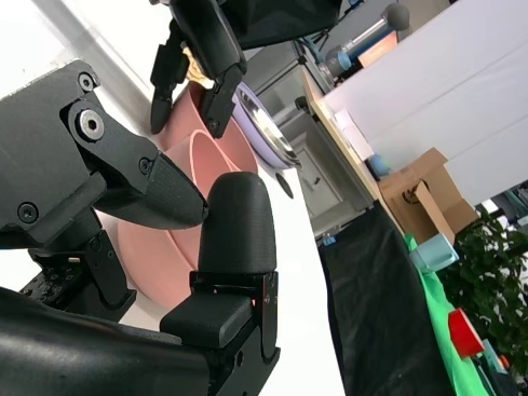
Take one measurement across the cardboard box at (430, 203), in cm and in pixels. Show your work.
Real span ~ 41.5 cm
Opposite edges: (407, 166), (454, 241)
Span in the image = sqrt((454 - 407)**2 + (241 - 166)**2) = 89 px
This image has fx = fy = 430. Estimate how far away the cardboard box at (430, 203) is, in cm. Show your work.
Depth = focal length * real span / span in the image = 430 * 41.5 / 89 = 200.5 cm
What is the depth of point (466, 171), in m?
2.239
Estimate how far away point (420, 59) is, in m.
2.003
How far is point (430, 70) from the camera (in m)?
2.023
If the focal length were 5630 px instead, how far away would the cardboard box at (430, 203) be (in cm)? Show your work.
Depth = focal length * real span / span in the image = 5630 * 41.5 / 89 = 2625.2 cm
